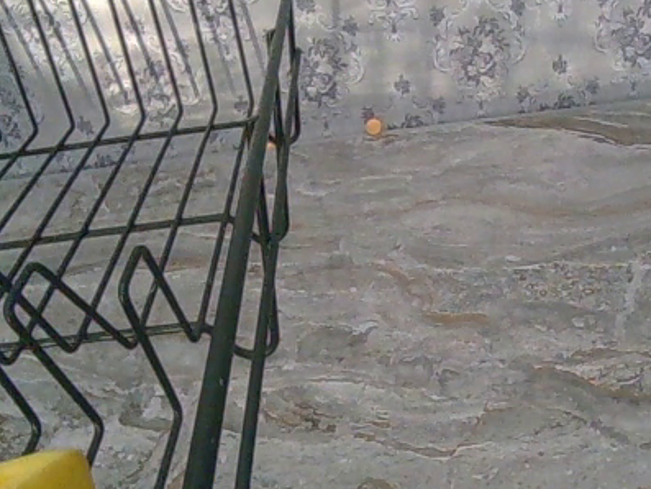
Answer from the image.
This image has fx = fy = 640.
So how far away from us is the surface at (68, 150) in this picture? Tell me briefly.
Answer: Approximately 441 mm.
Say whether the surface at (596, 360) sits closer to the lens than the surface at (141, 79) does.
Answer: Yep.
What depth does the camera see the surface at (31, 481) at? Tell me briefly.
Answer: About 86 mm.
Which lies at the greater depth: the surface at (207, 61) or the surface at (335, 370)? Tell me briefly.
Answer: It would be the surface at (207, 61).
